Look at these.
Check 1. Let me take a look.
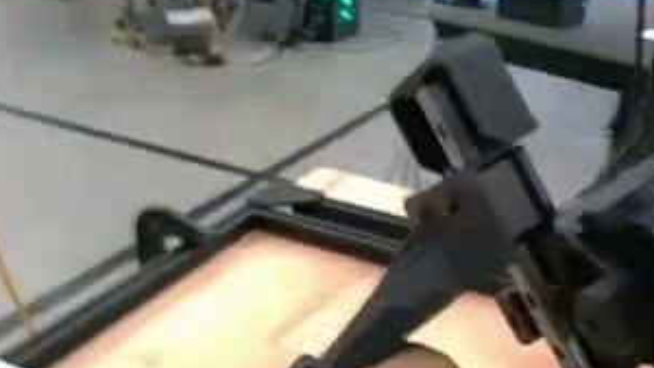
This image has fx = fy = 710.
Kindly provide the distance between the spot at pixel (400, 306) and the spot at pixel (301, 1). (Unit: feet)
16.5 ft

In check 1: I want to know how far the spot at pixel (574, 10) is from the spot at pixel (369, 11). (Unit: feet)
16.2 ft

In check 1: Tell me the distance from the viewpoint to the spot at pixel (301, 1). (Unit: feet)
16.6 ft

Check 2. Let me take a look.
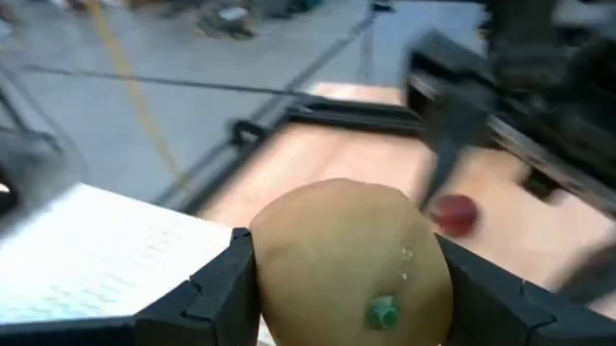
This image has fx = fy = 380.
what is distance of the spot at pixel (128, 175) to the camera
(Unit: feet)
7.4 ft

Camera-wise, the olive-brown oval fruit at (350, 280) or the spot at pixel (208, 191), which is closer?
The olive-brown oval fruit at (350, 280)

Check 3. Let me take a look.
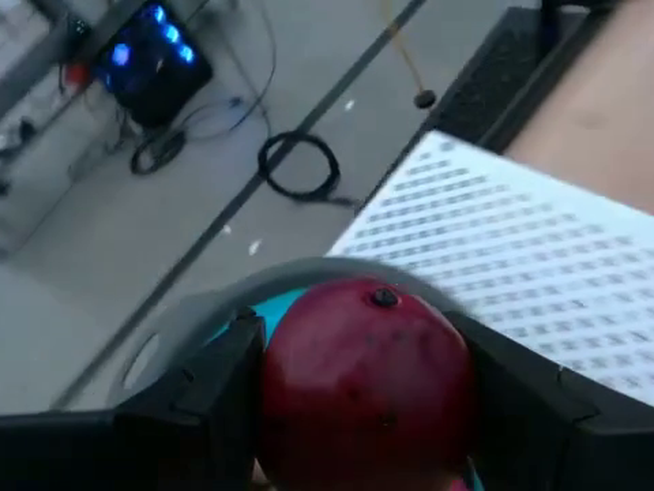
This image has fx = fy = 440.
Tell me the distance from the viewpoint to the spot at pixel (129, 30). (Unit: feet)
6.7 ft

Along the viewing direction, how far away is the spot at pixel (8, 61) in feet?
7.2 ft

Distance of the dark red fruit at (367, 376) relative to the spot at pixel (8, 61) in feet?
9.4 ft

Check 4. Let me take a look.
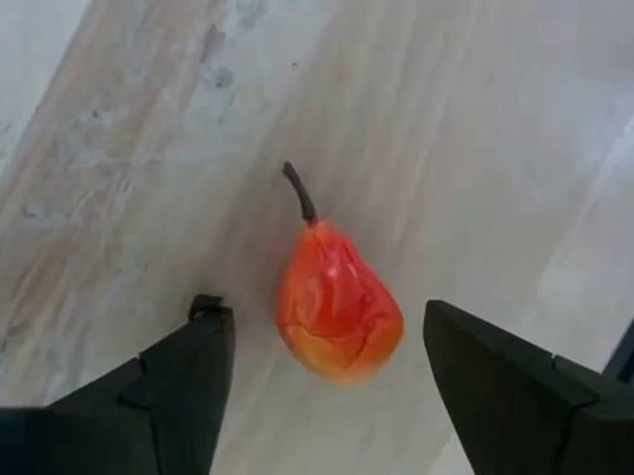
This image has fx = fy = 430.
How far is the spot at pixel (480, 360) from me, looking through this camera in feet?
0.3 ft

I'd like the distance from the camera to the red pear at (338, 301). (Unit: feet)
0.3 ft

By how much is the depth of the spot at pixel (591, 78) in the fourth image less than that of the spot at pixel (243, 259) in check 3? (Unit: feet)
5.2 ft

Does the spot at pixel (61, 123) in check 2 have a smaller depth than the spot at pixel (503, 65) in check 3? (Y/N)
N

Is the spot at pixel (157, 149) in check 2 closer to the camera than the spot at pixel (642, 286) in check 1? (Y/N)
N

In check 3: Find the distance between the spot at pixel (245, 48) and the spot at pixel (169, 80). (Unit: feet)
1.5 ft

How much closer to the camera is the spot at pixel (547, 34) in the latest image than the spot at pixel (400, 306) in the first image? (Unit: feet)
0.3 ft

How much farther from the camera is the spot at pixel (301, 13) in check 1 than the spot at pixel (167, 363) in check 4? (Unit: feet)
16.4 ft

